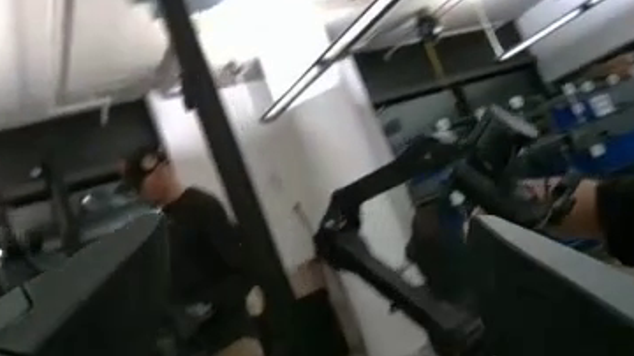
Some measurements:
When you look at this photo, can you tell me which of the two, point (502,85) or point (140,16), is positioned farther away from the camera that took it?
point (502,85)

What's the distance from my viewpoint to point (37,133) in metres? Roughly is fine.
4.8 m

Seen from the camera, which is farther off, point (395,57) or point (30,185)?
point (395,57)

